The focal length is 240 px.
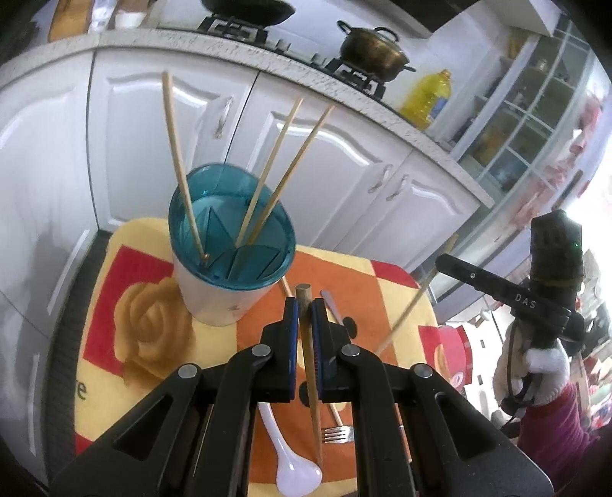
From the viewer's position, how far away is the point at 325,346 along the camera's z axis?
0.083 metres

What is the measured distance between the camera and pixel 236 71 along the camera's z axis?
0.384 meters

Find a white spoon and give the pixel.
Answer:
[290,459]

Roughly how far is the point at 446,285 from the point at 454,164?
59.9 cm

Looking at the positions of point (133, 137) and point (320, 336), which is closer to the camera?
point (320, 336)

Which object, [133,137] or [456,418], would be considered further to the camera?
[133,137]

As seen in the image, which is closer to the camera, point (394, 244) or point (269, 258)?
point (269, 258)

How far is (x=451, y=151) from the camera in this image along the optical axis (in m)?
0.939

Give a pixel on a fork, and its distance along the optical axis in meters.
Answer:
[339, 434], 0.223 meters

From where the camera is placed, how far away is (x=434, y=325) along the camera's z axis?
436mm

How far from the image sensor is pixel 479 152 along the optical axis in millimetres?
825

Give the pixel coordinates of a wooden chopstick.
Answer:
(311, 367)

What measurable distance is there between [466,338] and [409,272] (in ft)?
1.402

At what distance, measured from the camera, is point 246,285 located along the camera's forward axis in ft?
0.591

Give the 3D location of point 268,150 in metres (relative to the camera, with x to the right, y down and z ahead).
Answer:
(-0.085, -0.248, 0.551)

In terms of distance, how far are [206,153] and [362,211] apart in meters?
0.496

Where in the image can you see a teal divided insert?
(229, 244)

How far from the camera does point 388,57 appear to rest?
1.724 ft

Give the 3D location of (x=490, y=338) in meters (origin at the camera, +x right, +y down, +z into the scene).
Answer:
(1.743, 0.820, 1.557)

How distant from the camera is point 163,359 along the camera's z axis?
7.94 inches

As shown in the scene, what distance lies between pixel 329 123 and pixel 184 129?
1.169 ft
